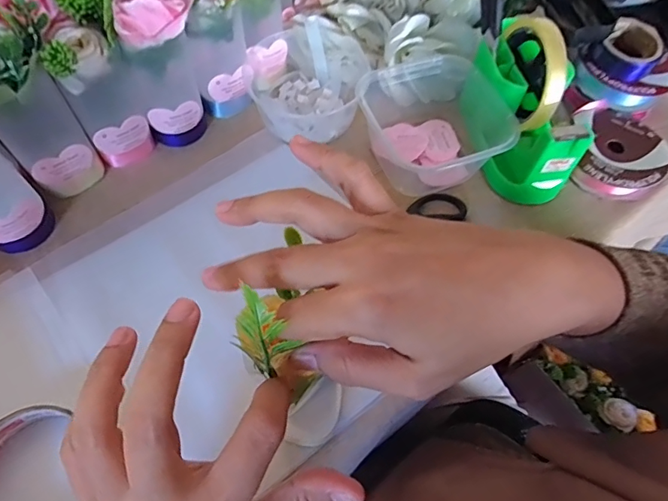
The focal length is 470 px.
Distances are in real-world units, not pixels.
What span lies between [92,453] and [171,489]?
3.3 cm

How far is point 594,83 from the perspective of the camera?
472 mm

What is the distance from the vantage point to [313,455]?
0.314m

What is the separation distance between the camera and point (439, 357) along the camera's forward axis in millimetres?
191

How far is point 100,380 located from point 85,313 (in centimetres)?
19.9

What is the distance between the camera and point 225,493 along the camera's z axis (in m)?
0.179

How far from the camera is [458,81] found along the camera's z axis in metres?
0.458

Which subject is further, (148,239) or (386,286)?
(148,239)

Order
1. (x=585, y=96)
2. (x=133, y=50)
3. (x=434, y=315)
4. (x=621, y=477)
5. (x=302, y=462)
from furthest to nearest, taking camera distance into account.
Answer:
(x=585, y=96), (x=133, y=50), (x=302, y=462), (x=621, y=477), (x=434, y=315)

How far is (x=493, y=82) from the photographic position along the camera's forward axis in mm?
402

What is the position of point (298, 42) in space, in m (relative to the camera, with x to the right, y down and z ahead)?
(-0.035, -0.207, 0.469)

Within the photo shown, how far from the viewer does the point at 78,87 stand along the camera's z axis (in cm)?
34.8

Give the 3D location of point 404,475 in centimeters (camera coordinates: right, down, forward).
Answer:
(5.4, 17.2, 35.8)

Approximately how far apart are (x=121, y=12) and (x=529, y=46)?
329 millimetres

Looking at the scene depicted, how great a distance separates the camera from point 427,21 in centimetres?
45.0

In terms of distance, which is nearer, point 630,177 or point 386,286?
point 386,286

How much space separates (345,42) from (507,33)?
15.0 centimetres

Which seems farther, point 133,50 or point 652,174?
point 652,174

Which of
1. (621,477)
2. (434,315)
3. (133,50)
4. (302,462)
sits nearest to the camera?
(434,315)

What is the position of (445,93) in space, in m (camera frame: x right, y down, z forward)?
(0.110, -0.156, 0.468)

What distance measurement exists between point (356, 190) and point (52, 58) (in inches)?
9.37

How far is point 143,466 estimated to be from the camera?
0.167 metres

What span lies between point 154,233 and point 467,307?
0.954 feet
